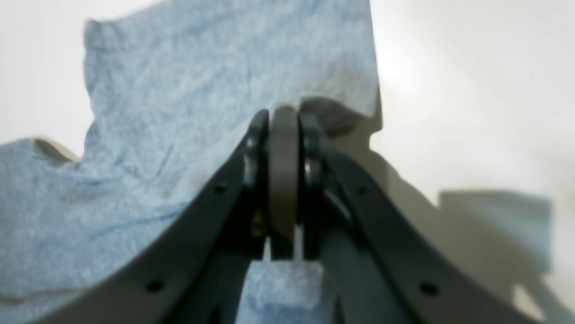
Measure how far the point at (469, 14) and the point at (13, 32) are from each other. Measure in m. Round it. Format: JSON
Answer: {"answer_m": 0.34}
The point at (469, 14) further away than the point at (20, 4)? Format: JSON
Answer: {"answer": false}
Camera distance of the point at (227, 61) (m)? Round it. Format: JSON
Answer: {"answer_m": 0.20}
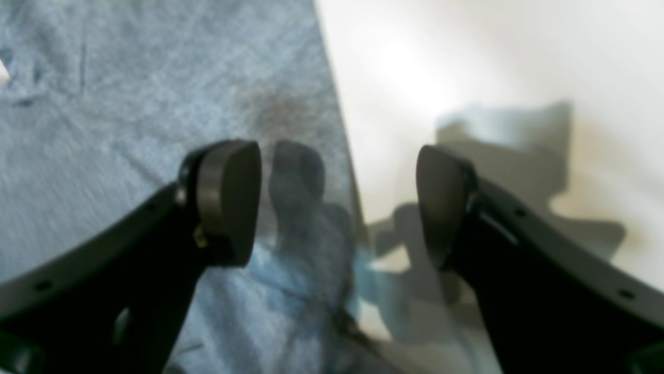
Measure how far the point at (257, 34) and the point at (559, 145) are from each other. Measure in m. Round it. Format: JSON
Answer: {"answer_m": 0.12}
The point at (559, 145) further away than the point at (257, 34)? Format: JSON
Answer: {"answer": false}
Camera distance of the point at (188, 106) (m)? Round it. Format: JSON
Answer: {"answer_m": 0.14}
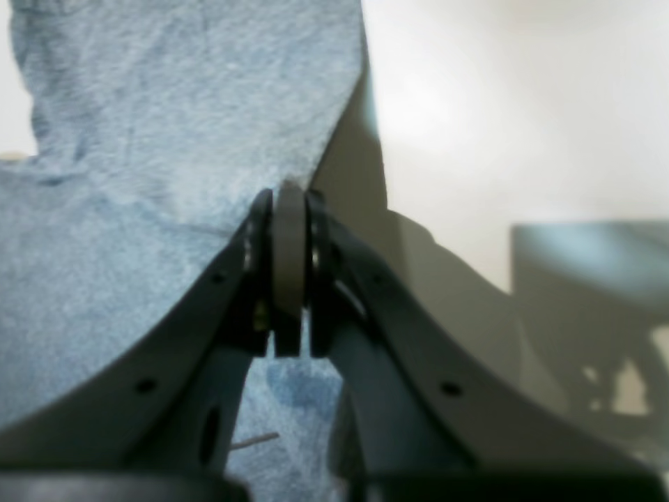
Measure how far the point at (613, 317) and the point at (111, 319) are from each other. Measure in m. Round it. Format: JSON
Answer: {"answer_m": 0.25}
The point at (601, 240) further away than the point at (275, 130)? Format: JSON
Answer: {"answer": false}
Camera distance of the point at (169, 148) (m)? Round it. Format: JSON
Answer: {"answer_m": 0.19}
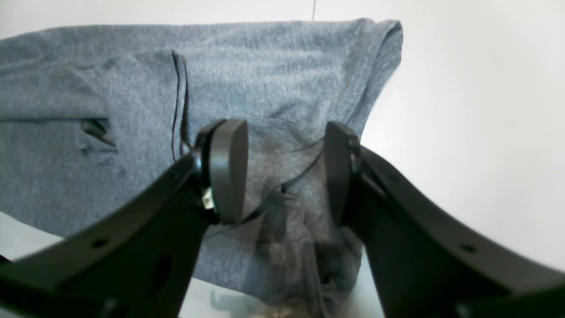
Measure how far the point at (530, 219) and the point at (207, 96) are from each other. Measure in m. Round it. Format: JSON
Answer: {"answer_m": 0.28}
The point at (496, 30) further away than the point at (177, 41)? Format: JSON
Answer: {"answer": false}
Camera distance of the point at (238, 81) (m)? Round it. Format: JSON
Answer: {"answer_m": 0.21}
